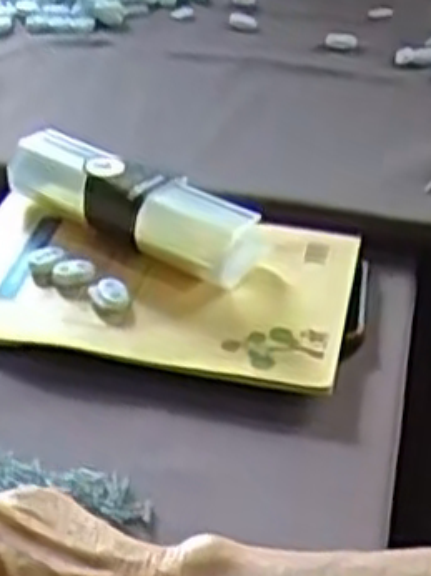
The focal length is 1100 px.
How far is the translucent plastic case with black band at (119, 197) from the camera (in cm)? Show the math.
Endpoints: (17, 144), (259, 259)
True size ≈ 14.6 cm
Size in pixels = √((259 - 17)² + (259 - 144)²) = 268 px
Distance = focal length · true size / size in pixels = 1100 · 14.6 / 268 = 59.9 cm
